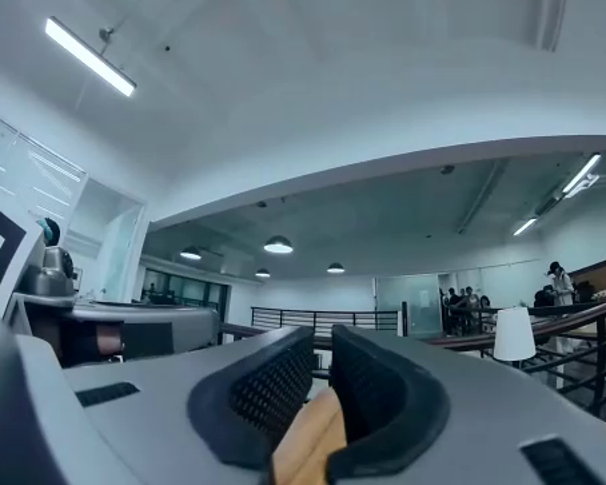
Compared with point column 210, row 199, is point column 402, row 135 farther from the camera? Return a boolean.
false
depth of point column 275, row 111 relative to point column 457, row 345, how much more
Give it in feet. Roughly is fine. Digits only.
4
What's the distance from my viewpoint to point column 417, row 201 in feet? Roughly is fine. Digits only.
13
Looking at this photo, would you say point column 243, row 211 is nearer to the camera than point column 235, row 50? Return a boolean.
false
distance from point column 417, row 201 to point column 235, row 50 in feet? Roughly is fine. Digits only.
14
